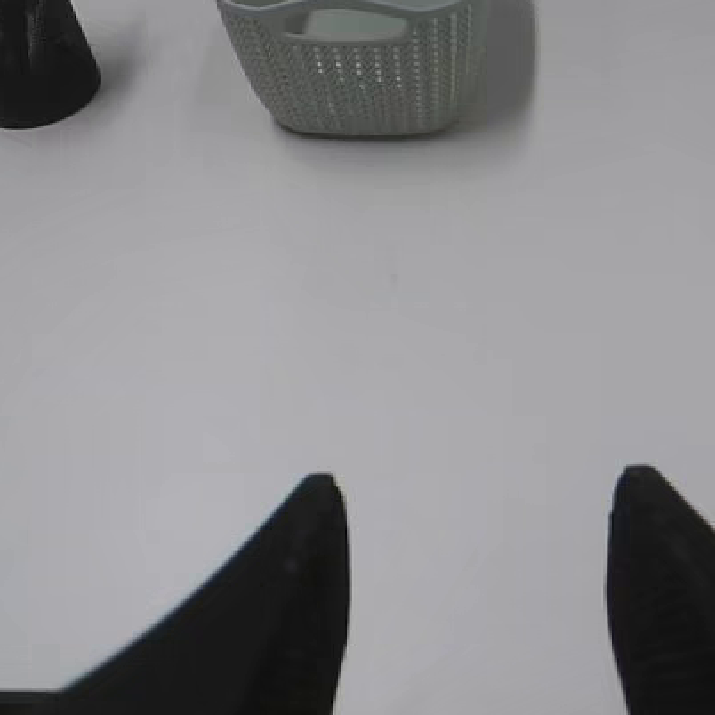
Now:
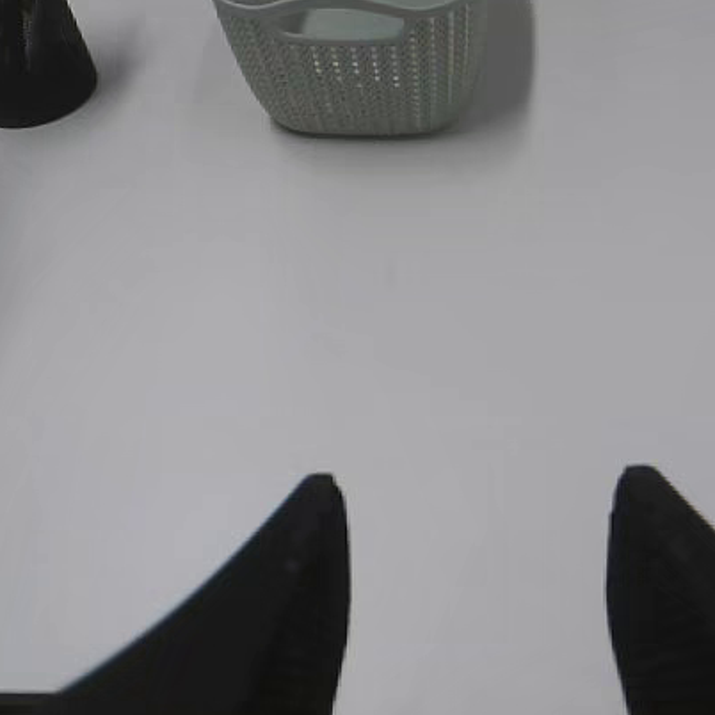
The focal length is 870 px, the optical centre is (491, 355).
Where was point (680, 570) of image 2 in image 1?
on the gripper
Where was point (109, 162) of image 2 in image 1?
[112, 163]
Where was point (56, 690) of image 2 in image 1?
[56, 689]
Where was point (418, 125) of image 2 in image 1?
[420, 125]
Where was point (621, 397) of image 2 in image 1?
[623, 397]
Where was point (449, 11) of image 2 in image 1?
[451, 12]
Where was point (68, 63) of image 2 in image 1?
[71, 63]
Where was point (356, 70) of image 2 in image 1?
[359, 71]
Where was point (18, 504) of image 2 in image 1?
[22, 503]
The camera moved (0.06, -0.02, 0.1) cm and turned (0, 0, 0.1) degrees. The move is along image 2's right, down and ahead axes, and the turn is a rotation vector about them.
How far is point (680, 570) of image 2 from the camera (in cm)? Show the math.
In image 1: it moves with the camera, so can't triangulate
Estimated depth ≈ 9.1 cm
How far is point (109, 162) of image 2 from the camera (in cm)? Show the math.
In image 1: (112, 163)
Lens distortion: small
Without the rotation = (112, 163) rotated by (0, 0, -0.1) degrees = (112, 164)
Parallax in x = 112 − 109 = 3 px, too small to triangulate
Estimated depth ≈ 50.5 cm
